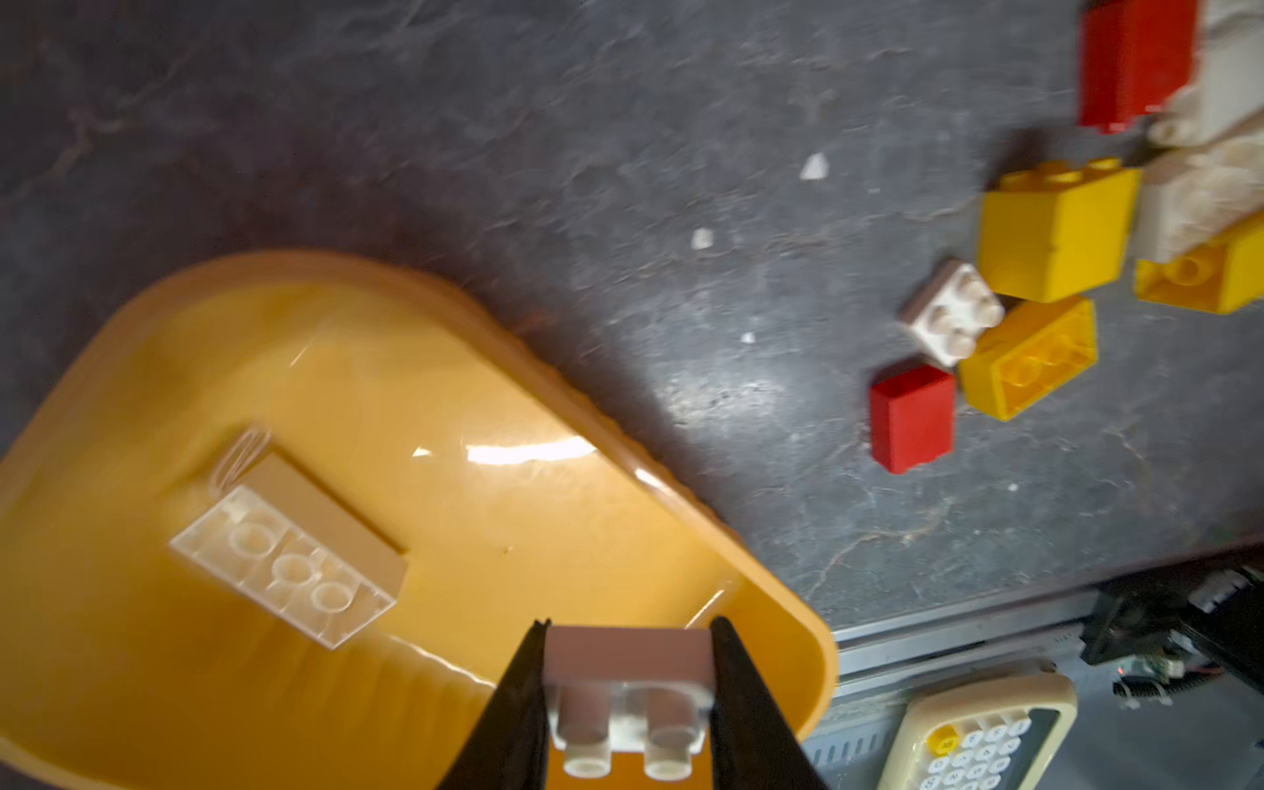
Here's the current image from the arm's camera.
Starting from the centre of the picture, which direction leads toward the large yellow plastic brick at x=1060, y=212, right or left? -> Right
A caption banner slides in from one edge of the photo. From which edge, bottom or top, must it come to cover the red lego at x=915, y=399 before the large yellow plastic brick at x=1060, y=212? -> Bottom
